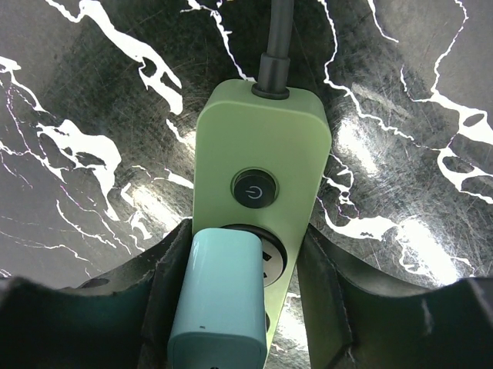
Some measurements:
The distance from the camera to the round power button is 108 millimetres.
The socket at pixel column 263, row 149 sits 58 millimetres from the gripper's fingertips.
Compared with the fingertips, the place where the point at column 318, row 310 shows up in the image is lower.
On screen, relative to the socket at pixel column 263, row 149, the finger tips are lower.
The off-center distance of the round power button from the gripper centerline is 4 millimetres right.
